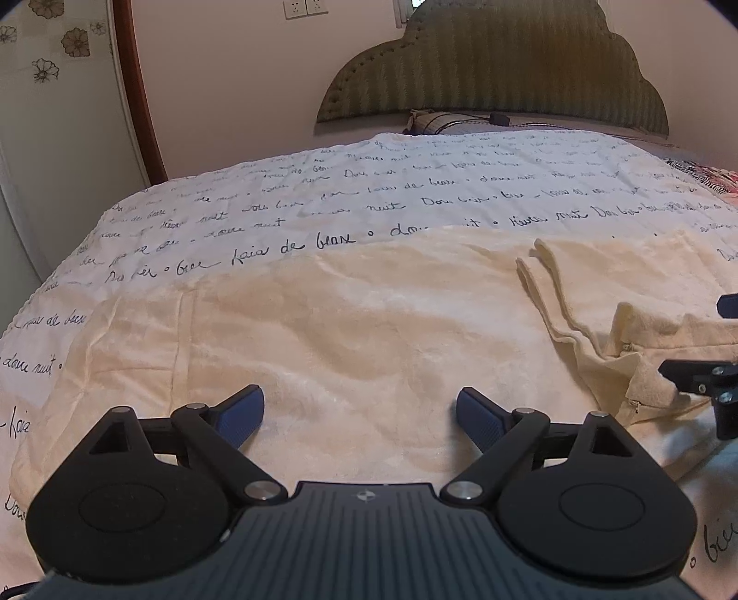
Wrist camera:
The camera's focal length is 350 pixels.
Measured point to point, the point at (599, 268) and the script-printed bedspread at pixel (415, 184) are 10.4 in apart.
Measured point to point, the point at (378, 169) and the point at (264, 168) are 9.0 in apart.
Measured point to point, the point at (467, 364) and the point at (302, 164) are 19.8 in apart.
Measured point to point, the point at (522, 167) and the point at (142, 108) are 57.8 in apart.
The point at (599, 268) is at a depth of 8.5 in.
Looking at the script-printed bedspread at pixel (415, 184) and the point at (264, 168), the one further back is the point at (264, 168).
